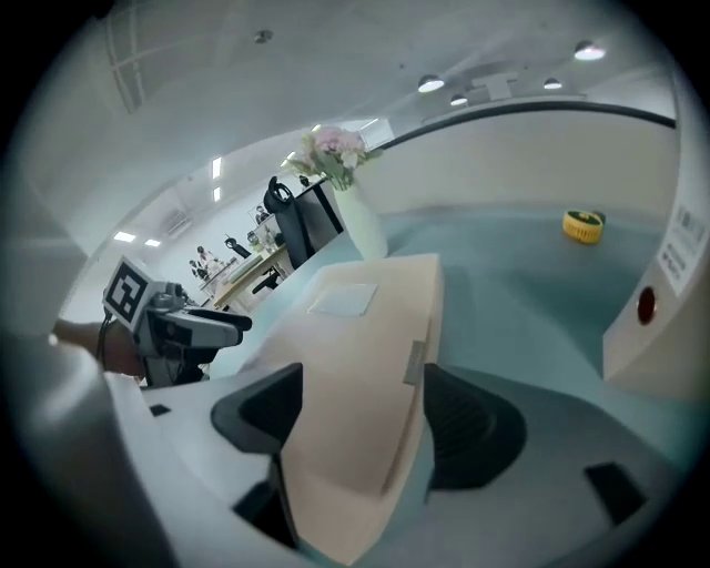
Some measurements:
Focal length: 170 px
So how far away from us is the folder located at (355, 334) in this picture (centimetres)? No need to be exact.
18 cm.
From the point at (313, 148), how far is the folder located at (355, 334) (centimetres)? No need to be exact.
29 cm.
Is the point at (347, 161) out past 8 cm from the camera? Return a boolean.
True
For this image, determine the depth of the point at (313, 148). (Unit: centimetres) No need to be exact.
23 cm.
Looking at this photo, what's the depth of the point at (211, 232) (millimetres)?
4469 mm.
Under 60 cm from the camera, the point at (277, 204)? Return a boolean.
False
